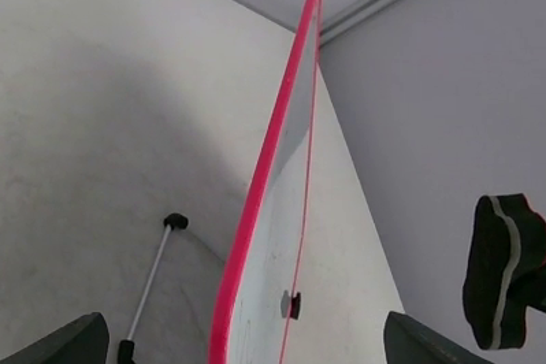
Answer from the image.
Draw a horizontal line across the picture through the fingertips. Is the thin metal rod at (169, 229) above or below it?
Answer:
above
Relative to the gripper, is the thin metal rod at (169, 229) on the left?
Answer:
yes
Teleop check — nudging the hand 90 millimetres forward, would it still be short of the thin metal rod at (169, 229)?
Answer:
yes
